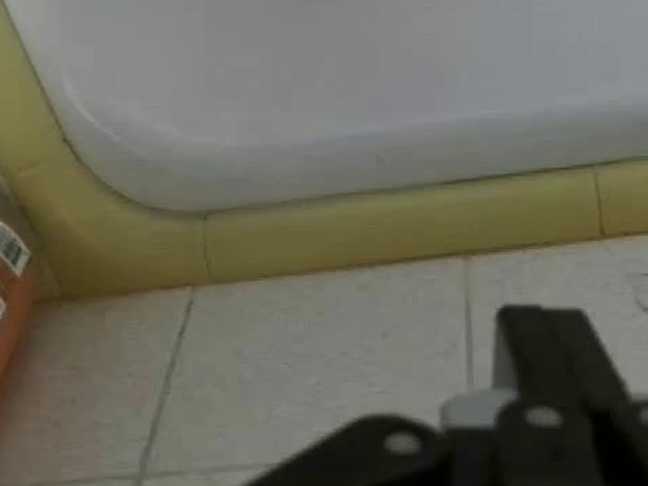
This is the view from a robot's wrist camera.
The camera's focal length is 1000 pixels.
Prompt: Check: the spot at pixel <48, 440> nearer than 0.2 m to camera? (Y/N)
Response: N

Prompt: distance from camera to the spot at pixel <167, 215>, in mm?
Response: 401 mm

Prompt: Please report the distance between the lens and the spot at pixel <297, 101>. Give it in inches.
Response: 15.9 in

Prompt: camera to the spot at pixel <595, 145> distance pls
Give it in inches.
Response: 14.7 in

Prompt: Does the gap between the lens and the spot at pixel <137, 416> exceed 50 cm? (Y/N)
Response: N

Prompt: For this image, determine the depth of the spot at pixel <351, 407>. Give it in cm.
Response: 33.3 cm

